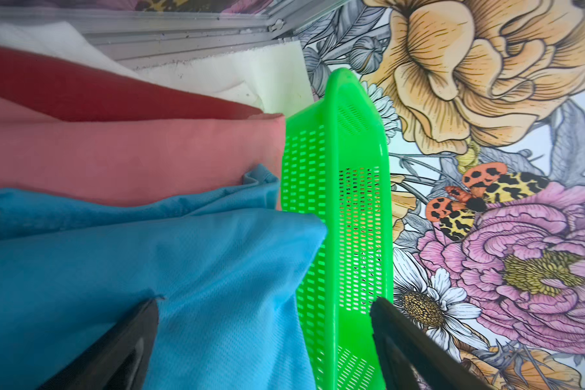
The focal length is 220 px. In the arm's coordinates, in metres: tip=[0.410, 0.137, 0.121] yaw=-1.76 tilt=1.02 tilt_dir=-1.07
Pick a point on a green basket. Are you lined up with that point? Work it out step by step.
Green basket: at (335, 163)
Going straight down, the gripper lands at: (215, 296)
Error right in the image ≈ 0.107 m
Error up in the image ≈ 0.081 m
Image right, in the arm's axes = (cos(yaw), sin(yaw)) = (cos(-1.76), sin(-1.76)) = (-0.188, -0.982)
Image up, in the arm's axes = (-sin(yaw), cos(yaw)) = (0.982, -0.188)
Move = error right * image right + error up * image up = 0.107 * (-0.188, -0.982) + 0.081 * (0.982, -0.188) = (0.059, -0.120) m
New position = tip + move = (0.410, 0.137) + (0.059, -0.120) = (0.469, 0.017) m
Distance to move = sqrt(0.059^2 + (-0.120)^2) = 0.134 m
Lined up (within 0.02 m)? 0.134 >= 0.02, so no
